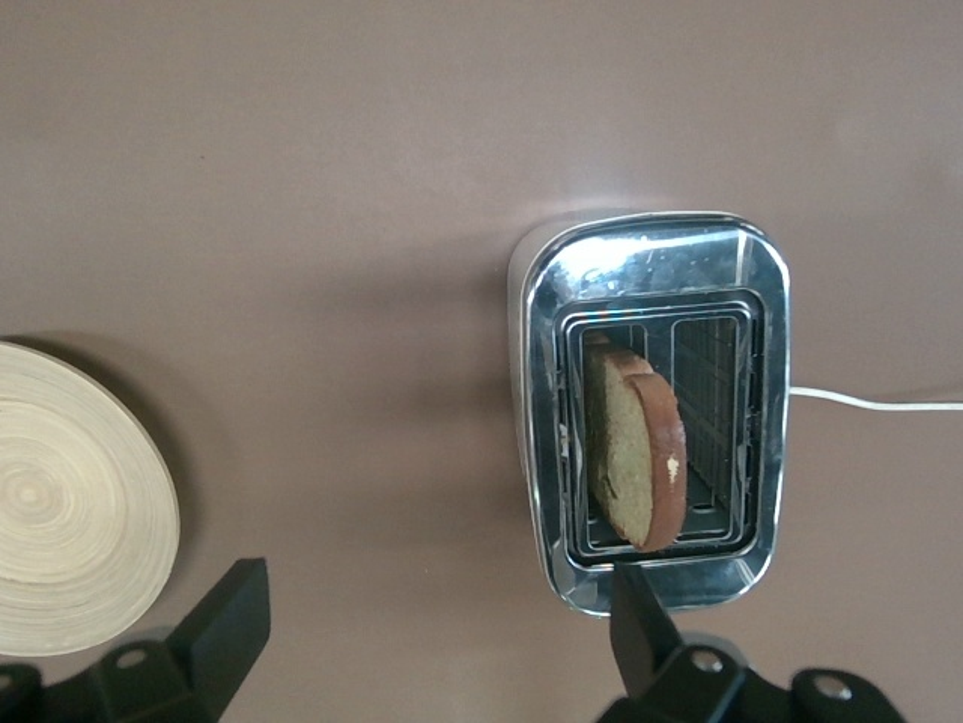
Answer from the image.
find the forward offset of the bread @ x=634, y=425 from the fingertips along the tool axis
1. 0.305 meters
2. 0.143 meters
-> 2
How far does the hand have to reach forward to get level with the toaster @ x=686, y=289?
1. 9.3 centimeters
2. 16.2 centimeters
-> 2
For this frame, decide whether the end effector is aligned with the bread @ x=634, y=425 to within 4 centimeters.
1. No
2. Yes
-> 1
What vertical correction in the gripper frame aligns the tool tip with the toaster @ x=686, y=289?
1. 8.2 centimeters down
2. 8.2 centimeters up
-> 2
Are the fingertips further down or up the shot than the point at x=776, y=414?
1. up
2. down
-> 2
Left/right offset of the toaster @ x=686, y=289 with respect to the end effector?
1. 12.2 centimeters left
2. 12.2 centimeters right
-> 2
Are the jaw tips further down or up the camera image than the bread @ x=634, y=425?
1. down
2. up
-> 1
